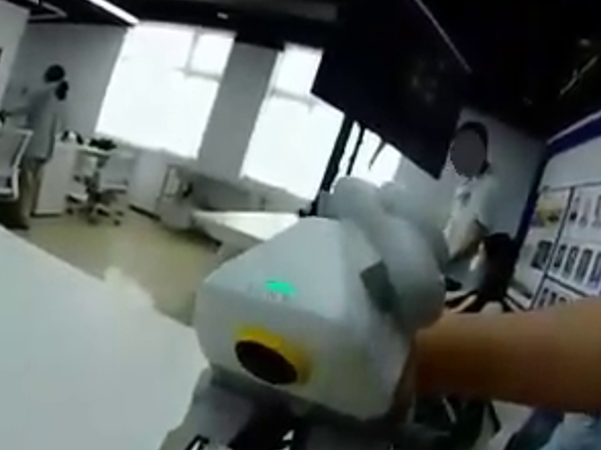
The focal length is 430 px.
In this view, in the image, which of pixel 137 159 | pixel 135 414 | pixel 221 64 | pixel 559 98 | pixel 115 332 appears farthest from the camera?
pixel 221 64

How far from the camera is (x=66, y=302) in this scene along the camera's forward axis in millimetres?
727

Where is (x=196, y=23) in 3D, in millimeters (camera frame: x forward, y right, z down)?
(5065, -1223, -2652)

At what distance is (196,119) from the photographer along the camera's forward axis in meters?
5.120

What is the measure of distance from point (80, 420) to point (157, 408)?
12.3 cm

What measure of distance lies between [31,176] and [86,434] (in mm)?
3430

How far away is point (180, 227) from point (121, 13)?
302.2 cm

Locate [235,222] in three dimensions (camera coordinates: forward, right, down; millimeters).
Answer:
(2421, -367, -12)

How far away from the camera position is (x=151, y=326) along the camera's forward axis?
2.561ft

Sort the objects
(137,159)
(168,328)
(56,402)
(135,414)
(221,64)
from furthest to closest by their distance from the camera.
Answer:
(221,64) > (137,159) > (168,328) > (135,414) > (56,402)

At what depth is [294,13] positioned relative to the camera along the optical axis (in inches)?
154.64

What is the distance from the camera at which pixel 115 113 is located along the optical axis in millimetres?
5240

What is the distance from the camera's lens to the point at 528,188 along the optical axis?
13.563ft

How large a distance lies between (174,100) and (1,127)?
2949 millimetres

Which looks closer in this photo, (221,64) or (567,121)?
(567,121)

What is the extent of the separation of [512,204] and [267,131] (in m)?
2.876

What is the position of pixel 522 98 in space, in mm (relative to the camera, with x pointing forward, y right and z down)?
(3946, 2366, -1330)

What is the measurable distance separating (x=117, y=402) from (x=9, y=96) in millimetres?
6862

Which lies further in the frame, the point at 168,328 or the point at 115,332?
the point at 168,328

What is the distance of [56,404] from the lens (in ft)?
1.466

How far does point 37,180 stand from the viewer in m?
3.247

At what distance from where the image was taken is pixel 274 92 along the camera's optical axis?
499.0 cm

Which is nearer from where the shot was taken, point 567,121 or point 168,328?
point 168,328
